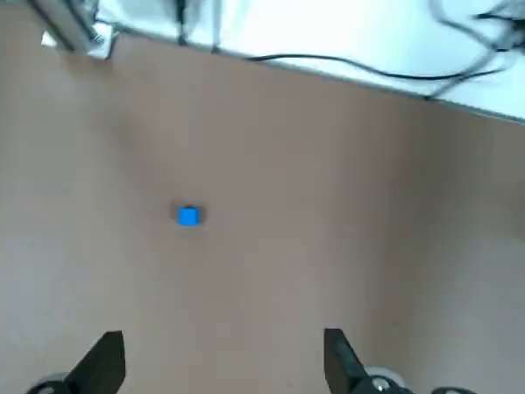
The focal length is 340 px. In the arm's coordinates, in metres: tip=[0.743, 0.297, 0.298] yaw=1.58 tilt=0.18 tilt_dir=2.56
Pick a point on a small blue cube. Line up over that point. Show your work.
Small blue cube: pixel (188, 214)
Going straight down, the gripper lands at: (217, 262)
Offset right in the image ≈ -0.035 m
Offset up in the image ≈ 0.061 m
Image right, in the arm's axes = (cos(yaw), sin(yaw)) = (cos(1.58), sin(1.58)) = (-0.009, 1.000)
Image up, in the arm's axes = (-sin(yaw), cos(yaw)) = (-1.000, -0.009)
Move = offset right × image right + offset up × image up = -0.035 × (-0.009, 1.000) + 0.061 × (-1.000, -0.009) = (-0.061, -0.036) m
Goal = tip + move = (0.743, 0.297) + (-0.061, -0.036) = (0.682, 0.261) m
Distance to move = √((-0.061)² + (-0.036)²) = 0.071 m
Already lined up (within 0.02 m)? 0.071 ≥ 0.02, so no
